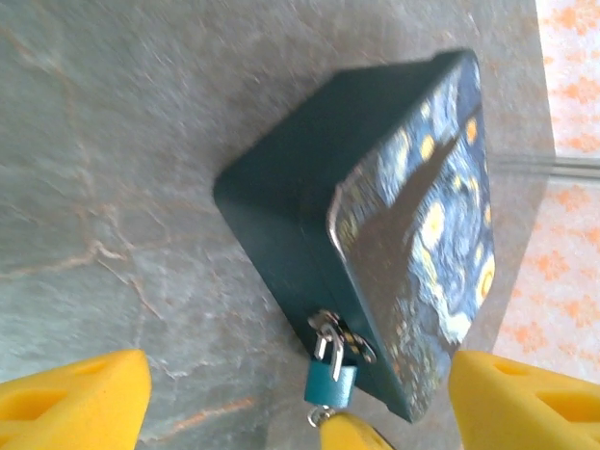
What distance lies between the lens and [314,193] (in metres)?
0.133

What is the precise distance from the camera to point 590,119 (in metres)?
0.634

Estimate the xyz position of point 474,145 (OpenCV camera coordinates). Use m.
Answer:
(0.092, -0.042, 0.201)

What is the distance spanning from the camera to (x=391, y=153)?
14.3 centimetres

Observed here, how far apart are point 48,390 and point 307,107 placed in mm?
168

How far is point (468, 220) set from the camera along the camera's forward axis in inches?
8.50

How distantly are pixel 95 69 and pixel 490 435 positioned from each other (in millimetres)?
158

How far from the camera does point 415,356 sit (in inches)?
7.81

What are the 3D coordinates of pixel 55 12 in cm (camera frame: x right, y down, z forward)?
(-7.9, -6.9, 12.1)

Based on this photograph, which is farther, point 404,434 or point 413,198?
point 404,434

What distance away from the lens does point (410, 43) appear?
27.7cm

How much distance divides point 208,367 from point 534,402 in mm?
163

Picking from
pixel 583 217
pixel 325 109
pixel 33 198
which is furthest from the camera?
pixel 583 217

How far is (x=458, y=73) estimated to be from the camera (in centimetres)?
17.2

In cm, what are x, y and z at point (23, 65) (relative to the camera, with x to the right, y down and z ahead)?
(-8.7, -5.1, 11.8)

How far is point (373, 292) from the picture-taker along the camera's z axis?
0.154 metres

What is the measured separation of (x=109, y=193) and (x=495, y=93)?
42.1 centimetres

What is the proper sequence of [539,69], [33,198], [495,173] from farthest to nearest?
[539,69]
[495,173]
[33,198]

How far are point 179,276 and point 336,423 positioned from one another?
113mm

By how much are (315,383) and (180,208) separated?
0.360ft

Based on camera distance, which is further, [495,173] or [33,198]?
[495,173]

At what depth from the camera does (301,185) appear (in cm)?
14.0

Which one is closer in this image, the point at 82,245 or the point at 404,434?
the point at 82,245
